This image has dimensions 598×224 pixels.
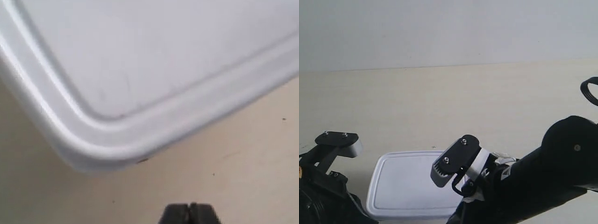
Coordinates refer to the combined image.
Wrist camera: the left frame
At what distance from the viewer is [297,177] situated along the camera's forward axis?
22.7 centimetres

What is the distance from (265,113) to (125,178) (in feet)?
0.283

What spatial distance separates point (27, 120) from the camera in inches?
7.50

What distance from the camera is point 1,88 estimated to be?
188 mm

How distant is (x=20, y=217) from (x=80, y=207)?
0.087ft

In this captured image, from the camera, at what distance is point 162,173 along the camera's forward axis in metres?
0.207

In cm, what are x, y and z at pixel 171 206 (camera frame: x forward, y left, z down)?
(11.1, -0.6, 2.7)

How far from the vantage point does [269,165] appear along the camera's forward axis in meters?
0.222

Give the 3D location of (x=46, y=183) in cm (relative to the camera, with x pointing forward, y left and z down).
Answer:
(19.3, 4.8, 3.3)

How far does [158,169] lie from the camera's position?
206 mm

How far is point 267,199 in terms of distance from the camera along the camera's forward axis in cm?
22.2

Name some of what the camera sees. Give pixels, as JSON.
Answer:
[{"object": "container", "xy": [173, 24]}]

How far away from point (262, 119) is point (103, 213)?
100 mm

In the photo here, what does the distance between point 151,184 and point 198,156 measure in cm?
2.9

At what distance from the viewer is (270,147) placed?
0.729ft
